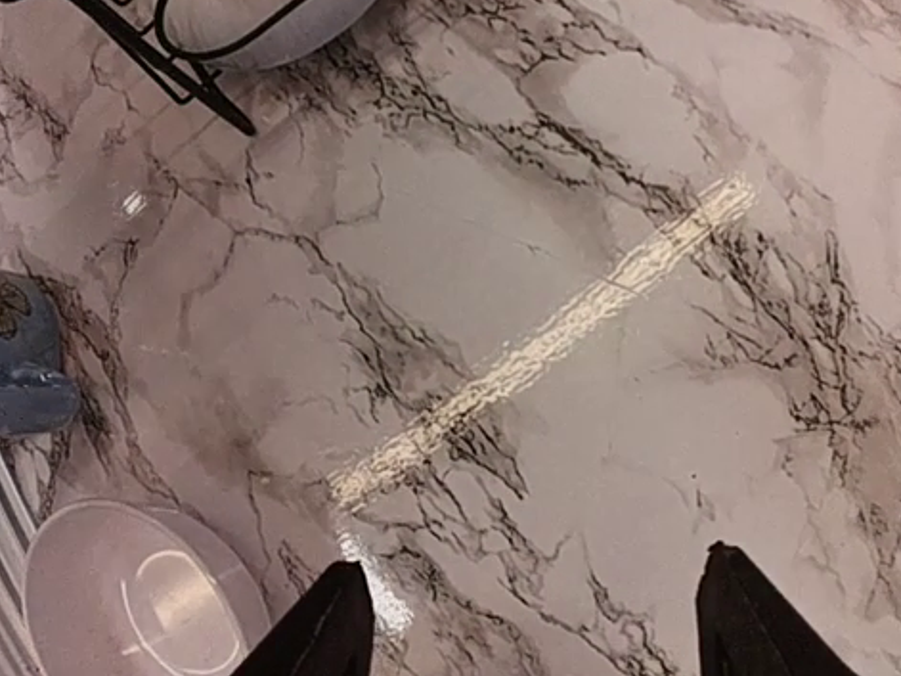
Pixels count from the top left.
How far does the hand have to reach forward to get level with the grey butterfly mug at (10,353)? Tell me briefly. About 12 centimeters.
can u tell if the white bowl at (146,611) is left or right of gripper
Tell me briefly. Easy: left.
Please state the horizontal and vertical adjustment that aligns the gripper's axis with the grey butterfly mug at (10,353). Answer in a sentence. You'd move 22 centimeters left and 5 centimeters down.
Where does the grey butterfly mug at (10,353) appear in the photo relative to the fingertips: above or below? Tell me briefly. In the photo, the grey butterfly mug at (10,353) is above the fingertips.
